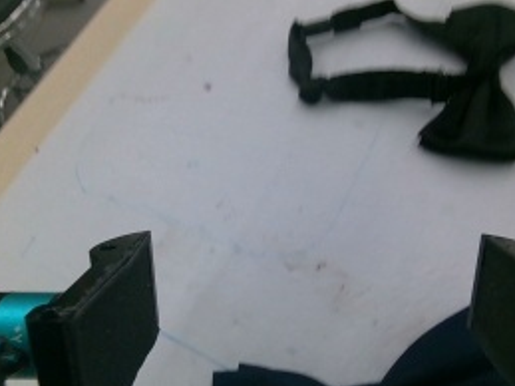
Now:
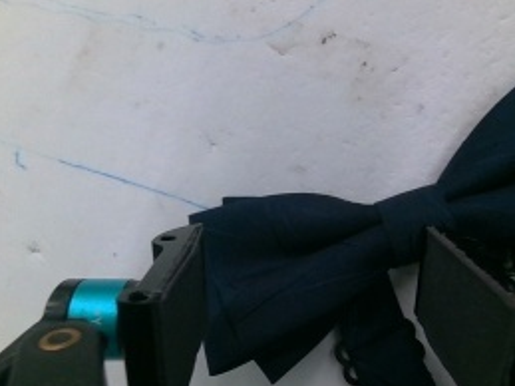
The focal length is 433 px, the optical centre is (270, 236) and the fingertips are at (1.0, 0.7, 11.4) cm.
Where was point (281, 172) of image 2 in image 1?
[280, 351]
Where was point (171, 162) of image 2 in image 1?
[206, 330]
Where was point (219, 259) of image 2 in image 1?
out of view
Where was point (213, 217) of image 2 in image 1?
[230, 378]
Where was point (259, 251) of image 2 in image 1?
out of view
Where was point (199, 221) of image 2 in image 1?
[219, 378]
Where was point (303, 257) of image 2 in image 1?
out of view
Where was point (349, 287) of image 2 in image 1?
out of view
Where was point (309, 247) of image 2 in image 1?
out of view
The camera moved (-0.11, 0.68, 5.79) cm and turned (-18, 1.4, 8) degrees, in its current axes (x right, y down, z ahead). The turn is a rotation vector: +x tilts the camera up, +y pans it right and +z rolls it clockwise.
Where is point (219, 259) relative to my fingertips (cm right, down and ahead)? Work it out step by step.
Same point in image 1: out of view, so can't triangulate
Estimated depth: about 11.1 cm
Right of the camera = (x - centre x) * depth / focal length = (219 - 270) * 11.1 / 433 = -1.3 cm
Down from the camera = (y - centre y) * depth / focal length = (259 - 236) * 11.1 / 433 = 0.6 cm
From the fingertips = (right, down, depth) - fingertips = (-1.3, 0.6, 11.1) - (1.0, 0.7, 11.4) = (-2.3, -0.1, -0.3) cm
Would closing now pinch that exact spot? maybe
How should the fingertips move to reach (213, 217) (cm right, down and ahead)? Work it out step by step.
Same point in image 1: (230, 378)
Lens distortion: small
Without the rotation = (230, 378) rotated by (18, -1.4, -8) degrees = (232, 242)
Disparity in y = 242 - 217 = 25 px
Pixels from centre = 242 - 236 = 6 px
Depth = (focal length * move down - pixels from centre * move ahead) / disparity = (433 * 0.68 - 6 * 5.79) / 25 = (294.44 - 34.74) / 25 = 259.7 / 25 = 10.4 cm
Right of the camera = (x - centre x) * depth / focal length = (213 - 270) * 10.4 / 433 = -1.4 cm
Down from the camera = (y - centre y) * depth / focal length = (217 - 236) * 10.4 / 433 = -0.5 cm
From the fingertips = (right, down, depth) - fingertips = (-1.4, -0.5, 10.4) - (1.0, 0.7, 11.4) = (-2.4, -1.2, -1.0) cm
Would closing now pinch that exact spot? maybe
